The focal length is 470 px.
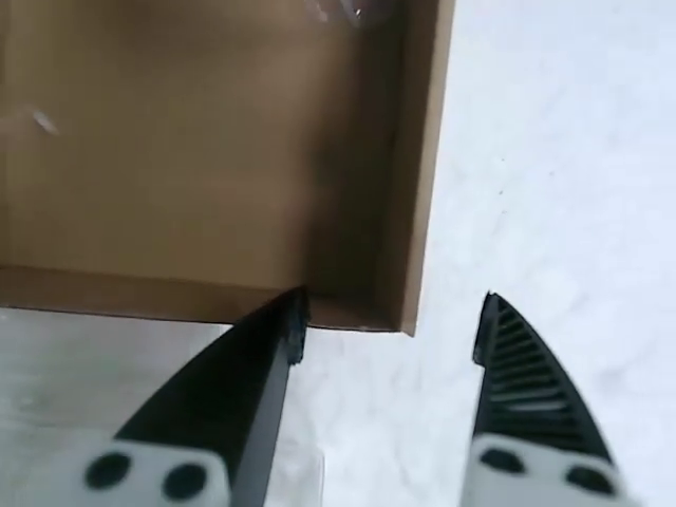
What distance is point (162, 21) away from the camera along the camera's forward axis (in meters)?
0.182

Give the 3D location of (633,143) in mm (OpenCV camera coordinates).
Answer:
(106, -41, 178)

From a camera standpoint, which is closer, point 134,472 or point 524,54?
point 134,472

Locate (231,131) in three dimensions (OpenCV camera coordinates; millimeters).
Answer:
(-46, -48, 186)

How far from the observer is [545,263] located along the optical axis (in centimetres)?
18.1

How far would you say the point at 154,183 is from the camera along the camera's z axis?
0.615 feet

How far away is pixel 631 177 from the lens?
0.179 meters

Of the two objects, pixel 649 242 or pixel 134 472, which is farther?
pixel 649 242

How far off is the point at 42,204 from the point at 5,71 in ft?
0.171

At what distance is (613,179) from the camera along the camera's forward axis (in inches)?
7.04

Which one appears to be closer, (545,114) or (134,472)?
(134,472)

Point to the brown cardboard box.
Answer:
(417, 158)

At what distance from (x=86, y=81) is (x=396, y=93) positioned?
0.391 ft

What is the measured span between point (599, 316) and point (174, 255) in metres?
0.167

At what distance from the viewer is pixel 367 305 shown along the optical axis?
0.181 m

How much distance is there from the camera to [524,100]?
0.578ft

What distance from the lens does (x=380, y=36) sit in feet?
0.602

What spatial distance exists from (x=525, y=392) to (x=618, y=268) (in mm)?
112
